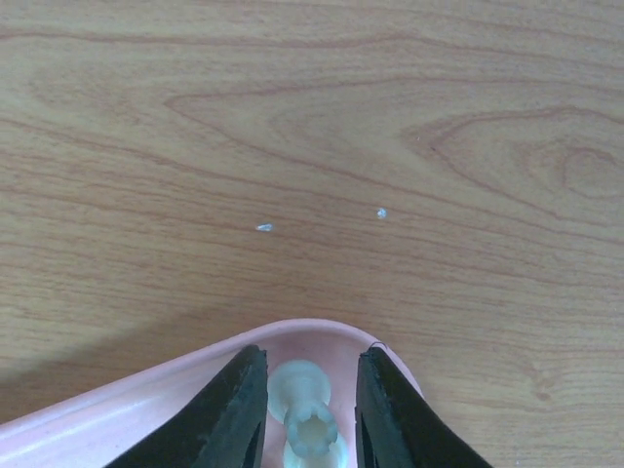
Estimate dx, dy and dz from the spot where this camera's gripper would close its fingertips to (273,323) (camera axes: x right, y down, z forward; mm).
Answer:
(-12, -10, 7)

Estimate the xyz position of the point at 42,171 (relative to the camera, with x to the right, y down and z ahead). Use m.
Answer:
(-0.072, -0.017, 0.101)

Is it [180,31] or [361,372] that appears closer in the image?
[361,372]

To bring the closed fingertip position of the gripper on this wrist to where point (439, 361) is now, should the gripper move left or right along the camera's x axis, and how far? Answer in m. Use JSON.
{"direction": "right", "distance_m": 0.038}

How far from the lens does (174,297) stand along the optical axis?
10.6 cm

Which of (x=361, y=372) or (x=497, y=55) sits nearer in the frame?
(x=361, y=372)

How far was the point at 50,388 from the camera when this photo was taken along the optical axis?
10.0 centimetres

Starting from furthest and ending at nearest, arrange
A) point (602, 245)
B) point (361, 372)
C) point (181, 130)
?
point (602, 245), point (181, 130), point (361, 372)

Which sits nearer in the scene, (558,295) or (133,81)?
(133,81)

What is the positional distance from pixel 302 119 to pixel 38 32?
0.07 meters

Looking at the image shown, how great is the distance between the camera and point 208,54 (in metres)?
0.11

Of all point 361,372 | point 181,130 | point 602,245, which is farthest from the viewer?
point 602,245

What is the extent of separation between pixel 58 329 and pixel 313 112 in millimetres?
93

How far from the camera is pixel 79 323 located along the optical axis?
10.1cm

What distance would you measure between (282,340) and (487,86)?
0.10 metres

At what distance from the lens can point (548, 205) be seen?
0.415 feet

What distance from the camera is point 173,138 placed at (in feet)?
0.35

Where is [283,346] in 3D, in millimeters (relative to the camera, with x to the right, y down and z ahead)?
(-8, 31, 104)

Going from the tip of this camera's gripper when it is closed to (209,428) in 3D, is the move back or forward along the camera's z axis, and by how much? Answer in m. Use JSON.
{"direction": "back", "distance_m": 0.041}

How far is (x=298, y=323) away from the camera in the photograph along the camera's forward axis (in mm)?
103

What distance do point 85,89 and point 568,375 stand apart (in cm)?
17.3

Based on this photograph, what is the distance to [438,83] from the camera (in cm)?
12.1

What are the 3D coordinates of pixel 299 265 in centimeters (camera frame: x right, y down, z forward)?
(-0.4, 0.9, 11.2)

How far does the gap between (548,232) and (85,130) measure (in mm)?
145

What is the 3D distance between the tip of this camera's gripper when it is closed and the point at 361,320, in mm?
25

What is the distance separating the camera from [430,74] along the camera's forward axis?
0.397ft
